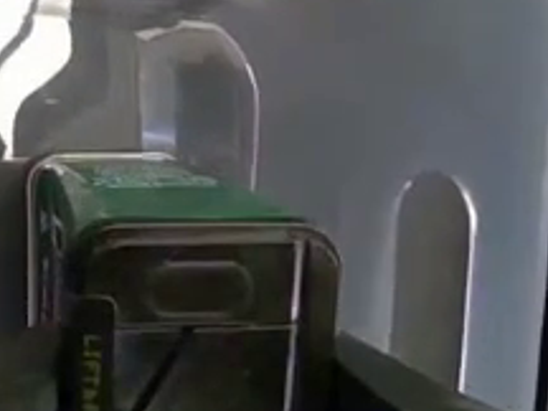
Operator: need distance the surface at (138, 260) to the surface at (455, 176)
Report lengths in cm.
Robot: 6.0
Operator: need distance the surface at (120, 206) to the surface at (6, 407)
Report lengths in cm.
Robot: 2.7
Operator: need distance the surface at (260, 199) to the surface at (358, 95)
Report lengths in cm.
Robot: 4.2
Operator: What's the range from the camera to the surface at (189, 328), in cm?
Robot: 8.7
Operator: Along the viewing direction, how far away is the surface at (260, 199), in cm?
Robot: 10.1
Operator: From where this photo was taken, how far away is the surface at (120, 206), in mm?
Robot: 94
